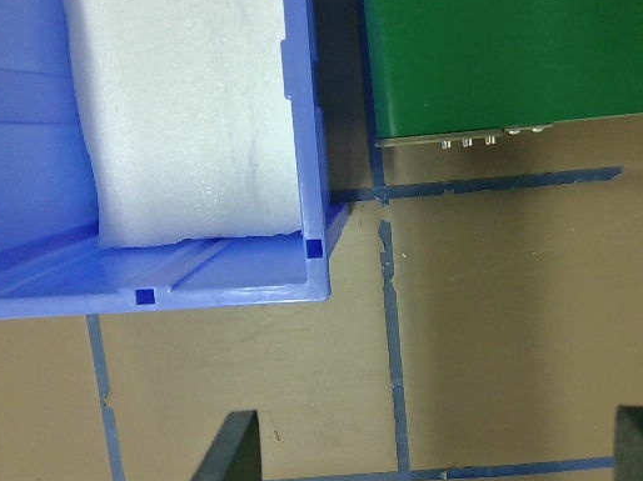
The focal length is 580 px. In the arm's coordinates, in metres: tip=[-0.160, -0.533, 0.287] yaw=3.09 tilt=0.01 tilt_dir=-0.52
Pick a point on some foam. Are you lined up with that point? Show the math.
Foam: pixel (174, 5)
Spot straight below the gripper: (409, 247)
Error right in the picture ≈ -0.158 m
Error up in the picture ≈ 0.176 m
Picture right, in the arm's axes = (cos(yaw), sin(yaw)) = (cos(3.09), sin(3.09)) = (-0.999, 0.052)
Picture up, in the arm's axes = (-sin(yaw), cos(yaw)) = (-0.052, -0.999)
Move = error right × picture right + error up × picture up = -0.158 × (-0.999, 0.052) + 0.176 × (-0.052, -0.999) = (0.149, -0.184) m
New position = tip + move = (-0.160, -0.533) + (0.149, -0.184) = (-0.011, -0.717) m
Distance to move = √(0.149² + (-0.184)²) = 0.237 m
Lined up (within 0.02 m)? 0.237 ≥ 0.02, so no
